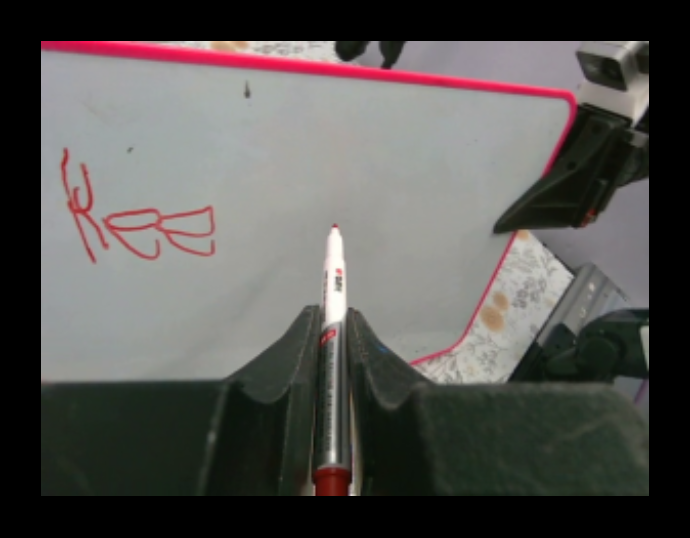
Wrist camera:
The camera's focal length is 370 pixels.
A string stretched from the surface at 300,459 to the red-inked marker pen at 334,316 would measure 6.7 cm.
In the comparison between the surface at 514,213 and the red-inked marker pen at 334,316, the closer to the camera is the red-inked marker pen at 334,316.
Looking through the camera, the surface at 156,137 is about 17.0 cm away.
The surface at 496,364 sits 48.9 cm from the camera.
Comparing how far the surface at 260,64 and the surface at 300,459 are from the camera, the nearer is the surface at 300,459.
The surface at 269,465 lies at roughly 5.5 cm from the camera.
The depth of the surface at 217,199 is 20.3 cm.
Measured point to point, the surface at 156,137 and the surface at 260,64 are 5.9 cm apart.
